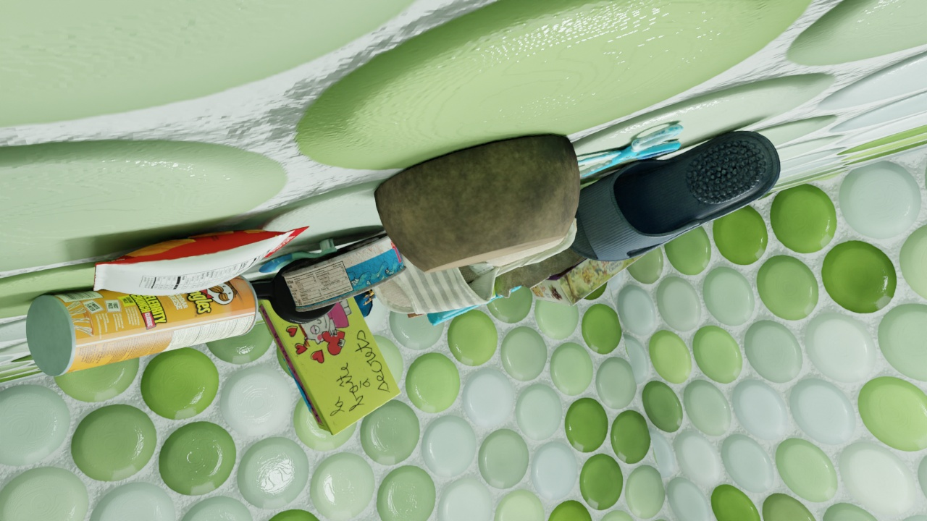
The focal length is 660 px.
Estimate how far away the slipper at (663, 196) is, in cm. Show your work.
Opposite edges: (570, 247), (776, 150)
Actual span across the line of sight ≈ 24.8 cm
Span in the image = √((776 - 570)² + (247 - 150)²) = 228 px
Depth = focal length × actual span / span in the image = 660 × 24.8 / 228 = 71.8 cm
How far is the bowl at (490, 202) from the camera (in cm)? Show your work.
Opposite edges: (385, 231), (581, 181)
Actual span across the line of sight ≈ 16.0 cm
Span in the image = √((581 - 385)² + (231 - 181)²) = 202 px
Depth = focal length × actual span / span in the image = 660 × 16.0 / 202 = 52.3 cm
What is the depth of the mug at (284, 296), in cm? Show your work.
Opposite edges: (255, 293), (313, 263)
Actual span across the line of sight ≈ 8.1 cm
Span in the image = √((313 - 255)² + (293 - 263)²) = 65 px
Depth = focal length × actual span / span in the image = 660 × 8.1 / 65 = 82.2 cm
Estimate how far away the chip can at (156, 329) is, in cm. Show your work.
Opposite edges: (26, 338), (257, 312)
Actual span across the line of sight ≈ 24.2 cm
Span in the image = √((257 - 26)² + (338 - 312)²) = 232 px
Depth = focal length × actual span / span in the image = 660 × 24.2 / 232 = 68.8 cm
